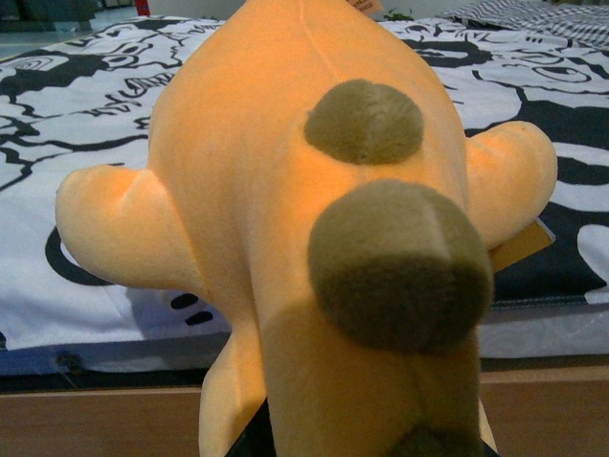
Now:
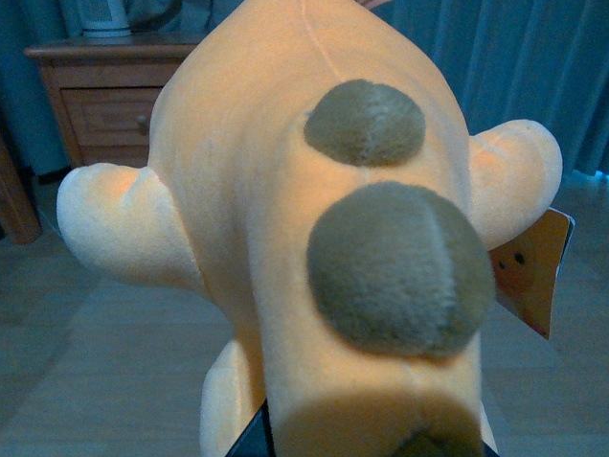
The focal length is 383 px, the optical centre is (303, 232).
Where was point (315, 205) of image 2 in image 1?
moved
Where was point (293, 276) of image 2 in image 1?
moved
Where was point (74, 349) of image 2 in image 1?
hidden
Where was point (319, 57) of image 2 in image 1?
moved
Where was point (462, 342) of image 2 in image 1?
on the gripper
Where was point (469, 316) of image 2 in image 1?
on the gripper
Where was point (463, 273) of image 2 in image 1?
on the gripper
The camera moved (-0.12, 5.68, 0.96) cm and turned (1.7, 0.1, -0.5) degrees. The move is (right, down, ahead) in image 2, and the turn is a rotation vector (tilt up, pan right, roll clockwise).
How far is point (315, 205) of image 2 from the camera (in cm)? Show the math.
Match in image 1: it moved, so can't triangulate
Depth by eye ≈ 6.2 cm
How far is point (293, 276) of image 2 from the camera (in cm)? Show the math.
Match in image 1: it moved, so can't triangulate
Depth by eye ≈ 6.2 cm
